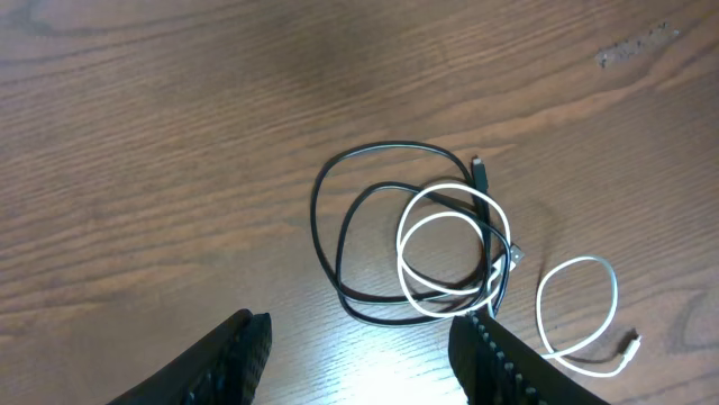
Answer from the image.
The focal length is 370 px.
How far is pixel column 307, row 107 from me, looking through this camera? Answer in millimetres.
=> 312 millimetres.
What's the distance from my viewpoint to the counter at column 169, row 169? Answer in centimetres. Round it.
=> 31 centimetres.
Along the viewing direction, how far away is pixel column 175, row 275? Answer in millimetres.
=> 303 millimetres.
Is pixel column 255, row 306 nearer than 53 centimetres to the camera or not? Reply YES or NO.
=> YES.
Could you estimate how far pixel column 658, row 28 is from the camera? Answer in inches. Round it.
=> 13 inches.
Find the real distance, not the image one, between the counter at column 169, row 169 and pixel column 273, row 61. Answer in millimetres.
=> 127 millimetres.
